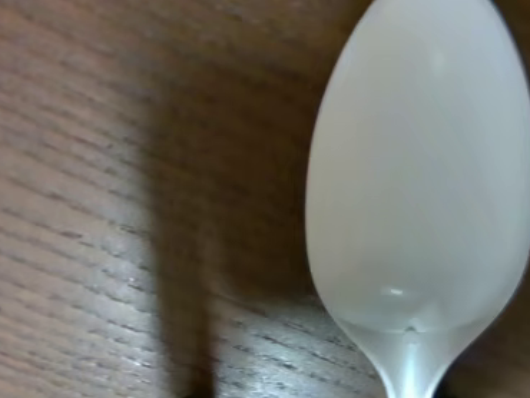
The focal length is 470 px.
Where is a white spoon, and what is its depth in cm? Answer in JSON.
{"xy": [423, 169], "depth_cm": 7.0}
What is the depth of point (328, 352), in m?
0.091
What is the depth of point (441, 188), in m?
0.071
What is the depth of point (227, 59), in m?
0.069
